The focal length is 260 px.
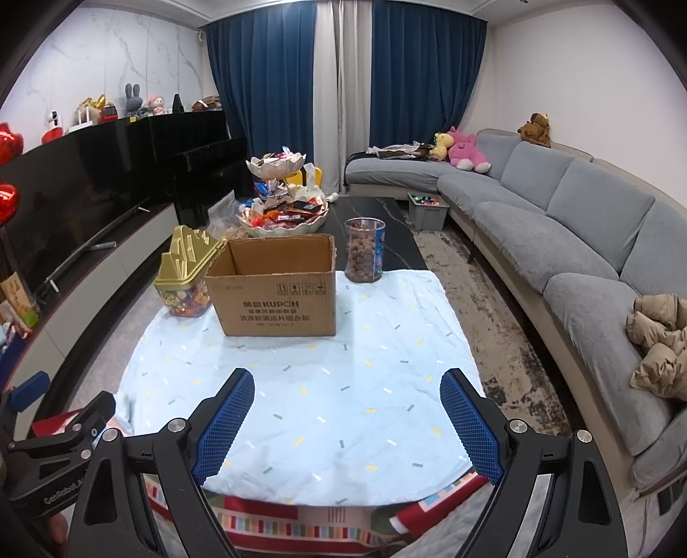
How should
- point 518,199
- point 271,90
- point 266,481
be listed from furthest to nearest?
point 271,90 → point 518,199 → point 266,481

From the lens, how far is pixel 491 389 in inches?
32.89

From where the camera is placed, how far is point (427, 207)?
180.0cm

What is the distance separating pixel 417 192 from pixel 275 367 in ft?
6.438

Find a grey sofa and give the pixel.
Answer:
(580, 240)

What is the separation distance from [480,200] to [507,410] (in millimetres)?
1135

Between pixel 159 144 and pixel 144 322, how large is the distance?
53.90 inches

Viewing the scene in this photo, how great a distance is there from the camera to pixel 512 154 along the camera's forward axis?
66.31 inches

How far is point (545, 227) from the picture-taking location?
1.014 meters

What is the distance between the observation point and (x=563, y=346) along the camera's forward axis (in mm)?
689

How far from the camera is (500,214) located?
110.7 centimetres

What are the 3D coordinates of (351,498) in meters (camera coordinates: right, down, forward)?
(0.006, 0.269, 0.276)

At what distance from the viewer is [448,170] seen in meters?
1.947

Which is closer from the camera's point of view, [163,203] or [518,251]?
[518,251]

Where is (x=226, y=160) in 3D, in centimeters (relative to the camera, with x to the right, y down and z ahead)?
(-115.0, -128.5, 210.0)

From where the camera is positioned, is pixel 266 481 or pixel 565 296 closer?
pixel 266 481

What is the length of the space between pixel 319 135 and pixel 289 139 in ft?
1.050

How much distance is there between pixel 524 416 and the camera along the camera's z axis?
72.1 cm
